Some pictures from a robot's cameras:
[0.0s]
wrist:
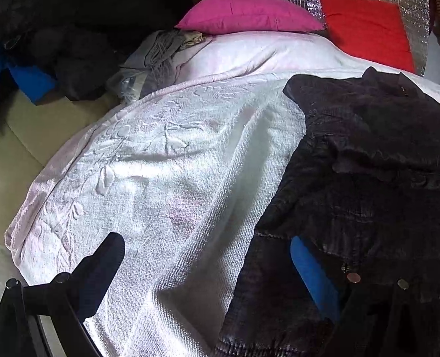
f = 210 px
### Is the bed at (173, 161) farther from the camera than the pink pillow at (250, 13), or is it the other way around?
Of the bed at (173, 161) and the pink pillow at (250, 13), the one sitting further away is the pink pillow.

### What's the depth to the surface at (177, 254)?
The image puts the surface at (177, 254) at a depth of 0.162 metres.

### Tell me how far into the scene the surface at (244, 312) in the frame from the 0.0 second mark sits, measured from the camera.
The camera depth at the surface at (244, 312) in the frame from the 0.0 second mark is 0.110 metres.

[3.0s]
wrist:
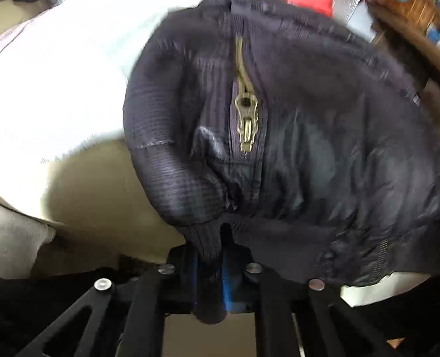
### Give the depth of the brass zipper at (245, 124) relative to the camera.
The estimated depth of the brass zipper at (245, 124) from the camera is 0.102 metres.

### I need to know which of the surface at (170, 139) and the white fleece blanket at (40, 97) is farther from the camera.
Comparing the white fleece blanket at (40, 97) and the surface at (170, 139), the more distant object is the white fleece blanket at (40, 97).

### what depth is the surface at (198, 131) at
The distance from the camera to the surface at (198, 131) is 0.097 metres.

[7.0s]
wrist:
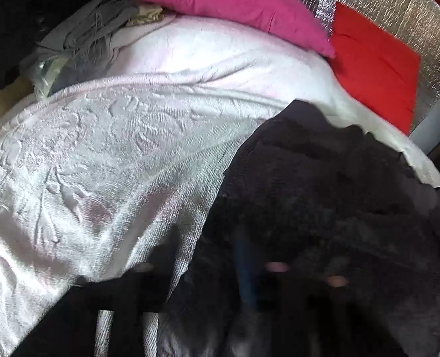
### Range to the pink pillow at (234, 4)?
The pink pillow at (234, 4) is at a depth of 0.259 metres.

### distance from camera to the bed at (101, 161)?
The depth of the bed at (101, 161) is 0.188 metres.

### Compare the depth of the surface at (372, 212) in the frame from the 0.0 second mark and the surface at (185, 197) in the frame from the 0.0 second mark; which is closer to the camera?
Of the surface at (372, 212) in the frame from the 0.0 second mark and the surface at (185, 197) in the frame from the 0.0 second mark, the camera is closer to the surface at (372, 212) in the frame from the 0.0 second mark.

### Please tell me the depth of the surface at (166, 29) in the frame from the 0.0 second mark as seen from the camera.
The distance from the camera to the surface at (166, 29) in the frame from the 0.0 second mark is 0.471 metres.

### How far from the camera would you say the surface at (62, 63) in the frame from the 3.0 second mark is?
The surface at (62, 63) in the frame from the 3.0 second mark sits 0.136 metres from the camera.

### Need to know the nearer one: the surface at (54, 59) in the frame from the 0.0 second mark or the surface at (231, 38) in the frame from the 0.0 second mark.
Of the surface at (54, 59) in the frame from the 0.0 second mark and the surface at (231, 38) in the frame from the 0.0 second mark, the shallower in depth is the surface at (54, 59) in the frame from the 0.0 second mark.

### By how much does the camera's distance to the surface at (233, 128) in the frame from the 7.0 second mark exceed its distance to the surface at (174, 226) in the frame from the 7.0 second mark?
The range offset of the surface at (233, 128) in the frame from the 7.0 second mark beyond the surface at (174, 226) in the frame from the 7.0 second mark is 0.092 metres.

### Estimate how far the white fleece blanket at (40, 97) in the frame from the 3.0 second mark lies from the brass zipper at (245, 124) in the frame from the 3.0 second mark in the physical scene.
The brass zipper at (245, 124) in the frame from the 3.0 second mark and the white fleece blanket at (40, 97) in the frame from the 3.0 second mark are 0.179 metres apart.

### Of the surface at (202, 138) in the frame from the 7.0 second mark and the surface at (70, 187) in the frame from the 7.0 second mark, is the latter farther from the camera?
no

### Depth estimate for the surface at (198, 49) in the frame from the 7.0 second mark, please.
The depth of the surface at (198, 49) in the frame from the 7.0 second mark is 0.315 metres.

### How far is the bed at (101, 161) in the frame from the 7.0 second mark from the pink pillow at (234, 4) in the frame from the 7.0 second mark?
As the crow flies, the bed at (101, 161) in the frame from the 7.0 second mark to the pink pillow at (234, 4) in the frame from the 7.0 second mark is 0.330 metres.

